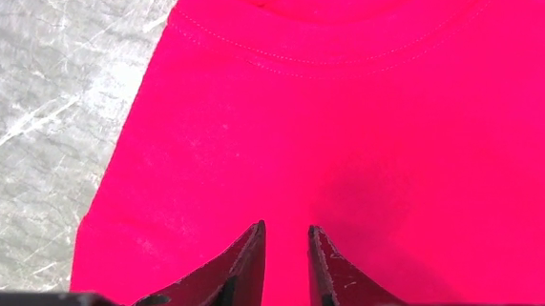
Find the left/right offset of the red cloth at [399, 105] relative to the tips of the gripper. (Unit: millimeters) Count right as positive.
+52
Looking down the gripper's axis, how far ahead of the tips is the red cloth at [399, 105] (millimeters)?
62
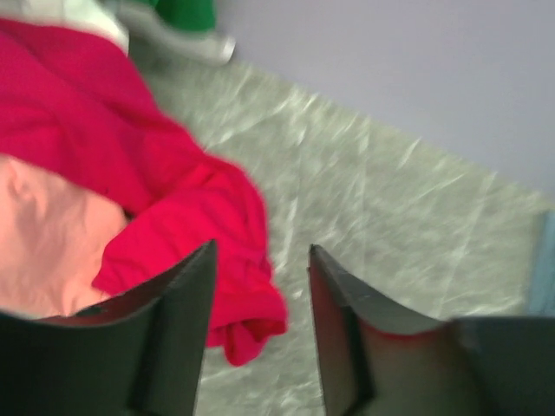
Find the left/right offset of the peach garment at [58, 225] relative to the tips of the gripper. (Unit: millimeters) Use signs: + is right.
-205
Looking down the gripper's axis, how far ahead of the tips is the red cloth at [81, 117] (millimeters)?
176
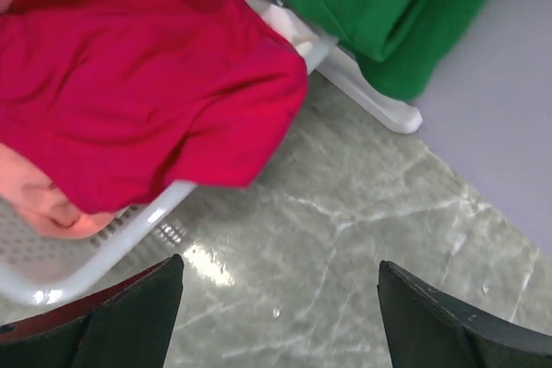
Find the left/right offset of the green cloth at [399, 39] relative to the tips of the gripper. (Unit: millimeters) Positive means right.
+84
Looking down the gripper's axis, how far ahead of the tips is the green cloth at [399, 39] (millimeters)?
203
